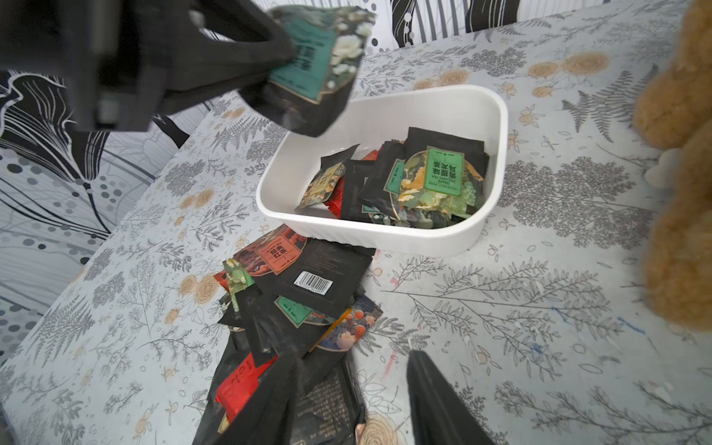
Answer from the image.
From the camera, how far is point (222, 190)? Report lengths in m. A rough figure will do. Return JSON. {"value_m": 0.43}
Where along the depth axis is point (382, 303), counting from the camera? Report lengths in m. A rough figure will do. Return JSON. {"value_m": 0.23}
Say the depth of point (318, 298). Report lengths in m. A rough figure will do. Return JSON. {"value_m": 0.23}
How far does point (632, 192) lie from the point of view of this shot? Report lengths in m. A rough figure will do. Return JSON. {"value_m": 0.21}
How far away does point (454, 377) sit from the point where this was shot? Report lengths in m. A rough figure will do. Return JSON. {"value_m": 0.19}
